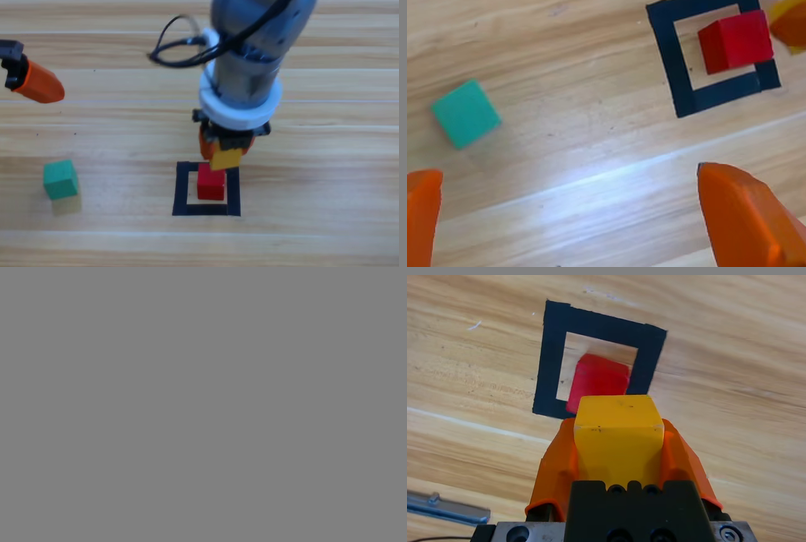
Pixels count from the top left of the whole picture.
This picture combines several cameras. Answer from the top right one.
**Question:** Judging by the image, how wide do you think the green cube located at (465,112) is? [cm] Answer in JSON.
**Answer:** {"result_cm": 4.2}

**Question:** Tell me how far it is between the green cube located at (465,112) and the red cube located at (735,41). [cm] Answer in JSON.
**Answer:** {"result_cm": 22.0}

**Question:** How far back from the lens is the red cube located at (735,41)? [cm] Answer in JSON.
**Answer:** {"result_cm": 35.0}

